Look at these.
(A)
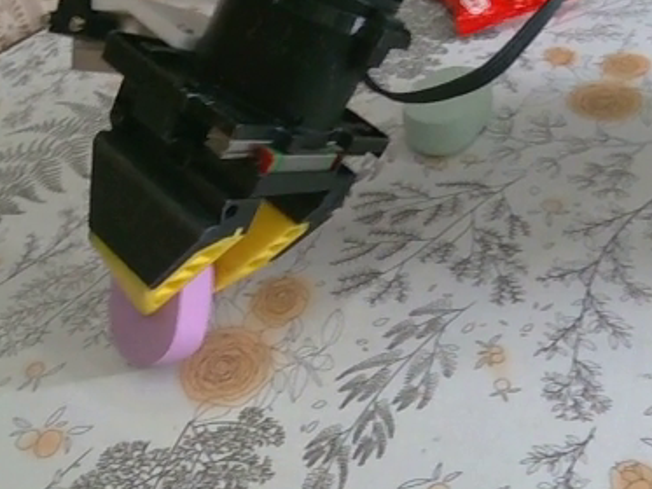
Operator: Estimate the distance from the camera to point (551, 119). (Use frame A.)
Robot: 385 mm
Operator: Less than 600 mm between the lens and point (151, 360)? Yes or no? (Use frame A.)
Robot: yes
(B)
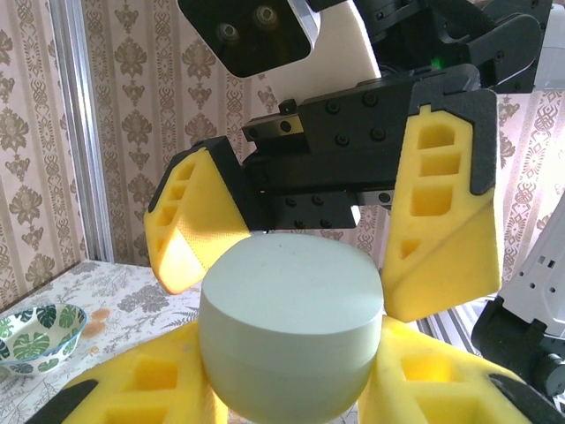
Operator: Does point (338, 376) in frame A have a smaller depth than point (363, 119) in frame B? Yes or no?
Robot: no
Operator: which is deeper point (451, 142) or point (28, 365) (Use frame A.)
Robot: point (451, 142)
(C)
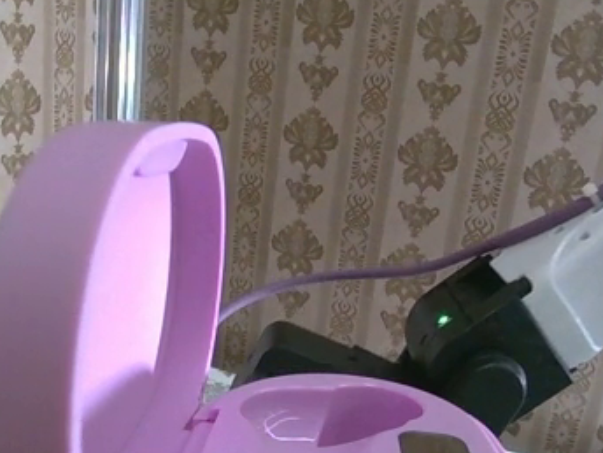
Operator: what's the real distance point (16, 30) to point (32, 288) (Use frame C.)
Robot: 758 mm
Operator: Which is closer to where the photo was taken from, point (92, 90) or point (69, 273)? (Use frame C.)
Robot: point (69, 273)
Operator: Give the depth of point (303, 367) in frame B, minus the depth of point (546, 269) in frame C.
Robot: -257 mm
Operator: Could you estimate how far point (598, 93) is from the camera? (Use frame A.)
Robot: 397 mm
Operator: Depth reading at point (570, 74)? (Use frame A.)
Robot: 417 mm
